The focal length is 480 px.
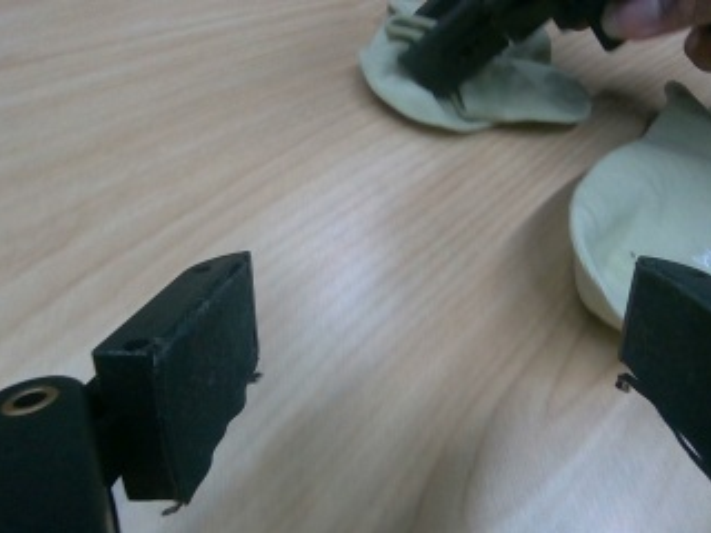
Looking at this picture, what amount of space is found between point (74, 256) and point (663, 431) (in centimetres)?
17.7

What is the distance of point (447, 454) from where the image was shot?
122mm

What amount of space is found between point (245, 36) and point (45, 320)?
0.154m

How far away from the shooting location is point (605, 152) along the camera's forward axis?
0.206 meters

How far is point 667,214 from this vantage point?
178 millimetres

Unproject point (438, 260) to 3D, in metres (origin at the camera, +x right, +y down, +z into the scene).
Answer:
(0.028, -0.002, 0.159)

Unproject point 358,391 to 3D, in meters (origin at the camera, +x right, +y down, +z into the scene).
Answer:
(0.001, 0.034, 0.129)

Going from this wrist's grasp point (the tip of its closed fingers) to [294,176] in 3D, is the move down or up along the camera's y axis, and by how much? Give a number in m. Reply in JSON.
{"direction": "up", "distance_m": 0.040}

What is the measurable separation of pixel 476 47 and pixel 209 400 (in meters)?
0.166

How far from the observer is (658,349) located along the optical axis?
8.3cm

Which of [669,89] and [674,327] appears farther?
[669,89]

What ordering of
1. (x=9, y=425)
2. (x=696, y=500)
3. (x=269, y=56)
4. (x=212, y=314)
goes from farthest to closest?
(x=269, y=56)
(x=696, y=500)
(x=212, y=314)
(x=9, y=425)

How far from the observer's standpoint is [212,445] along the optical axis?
79 millimetres

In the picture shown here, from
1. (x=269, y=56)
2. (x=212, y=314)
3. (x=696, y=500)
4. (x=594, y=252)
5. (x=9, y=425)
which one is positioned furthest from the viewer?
(x=269, y=56)

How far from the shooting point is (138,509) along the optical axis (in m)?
0.094

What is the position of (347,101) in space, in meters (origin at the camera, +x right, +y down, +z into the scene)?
(-0.003, -0.070, 0.204)

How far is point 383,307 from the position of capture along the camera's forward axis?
0.478 feet

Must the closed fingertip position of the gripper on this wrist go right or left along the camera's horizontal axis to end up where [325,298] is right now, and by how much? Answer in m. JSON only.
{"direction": "left", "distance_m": 0.028}

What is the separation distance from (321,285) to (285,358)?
2.6cm

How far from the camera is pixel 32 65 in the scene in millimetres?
195

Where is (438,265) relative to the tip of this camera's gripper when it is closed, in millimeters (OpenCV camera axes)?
(8, -8, 45)

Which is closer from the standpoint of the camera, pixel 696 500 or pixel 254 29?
pixel 696 500

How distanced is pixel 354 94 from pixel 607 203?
113 millimetres

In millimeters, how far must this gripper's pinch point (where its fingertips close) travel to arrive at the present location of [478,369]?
37

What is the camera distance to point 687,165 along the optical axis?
0.642 feet

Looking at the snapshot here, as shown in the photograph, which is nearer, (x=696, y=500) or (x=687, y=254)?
(x=696, y=500)

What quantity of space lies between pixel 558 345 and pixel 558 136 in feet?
0.354
